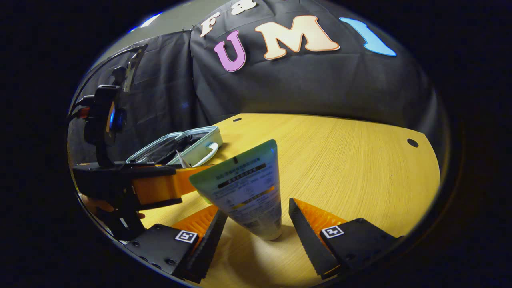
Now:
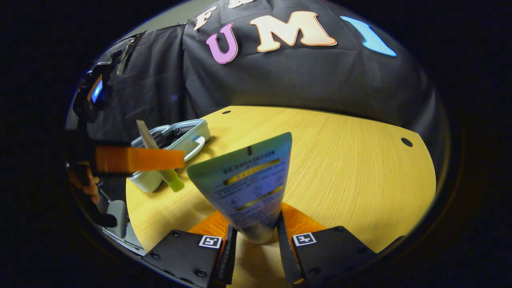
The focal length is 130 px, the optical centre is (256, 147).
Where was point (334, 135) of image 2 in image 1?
[341, 139]
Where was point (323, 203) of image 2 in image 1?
[330, 204]
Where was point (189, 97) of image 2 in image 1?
[199, 104]
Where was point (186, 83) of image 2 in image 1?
[197, 91]
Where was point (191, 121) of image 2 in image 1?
[204, 128]
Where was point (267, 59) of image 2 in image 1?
[274, 67]
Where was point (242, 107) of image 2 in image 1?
[252, 114]
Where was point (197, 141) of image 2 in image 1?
[210, 146]
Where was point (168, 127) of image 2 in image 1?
[181, 133]
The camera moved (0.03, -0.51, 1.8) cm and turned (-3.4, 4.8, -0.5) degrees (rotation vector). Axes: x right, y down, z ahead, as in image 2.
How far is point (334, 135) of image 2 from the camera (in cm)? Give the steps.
Same point in image 1: (341, 139)
Lens distortion: too large to triangulate
Estimated depth ≈ 33.2 cm
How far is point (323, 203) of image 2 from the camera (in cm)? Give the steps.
Same point in image 1: (330, 204)
Lens distortion: too large to triangulate
Estimated depth ≈ 17.1 cm
